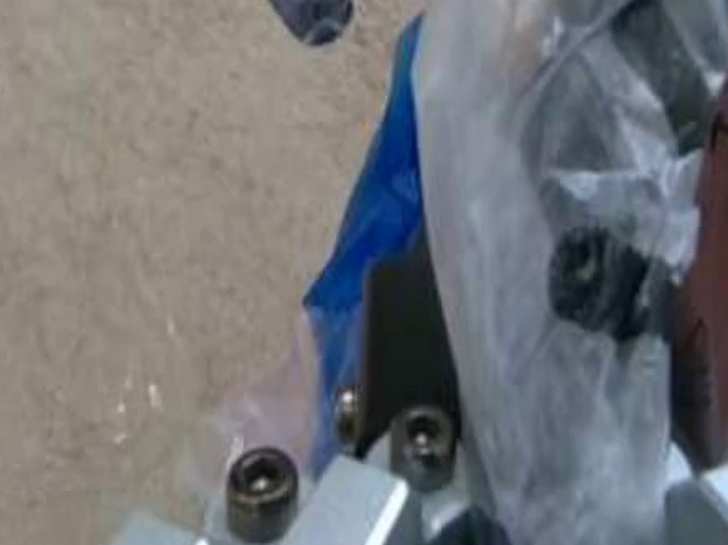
From the viewpoint of this photo, point <381, 534> is 83mm away.
Going straight from point <135, 129> to point <130, 114> covers 7mm.
The distance between the lens and point <135, 129> is 441mm.
The distance between the lens and point <249, 7> is 482mm.
Point <252, 117> has a depth from the camera of 465mm.
In this image, the depth of point <130, 114> is roughly 442mm.
Relative to the camera, point <4, 489> is deeper than point <613, 493> by 291mm.
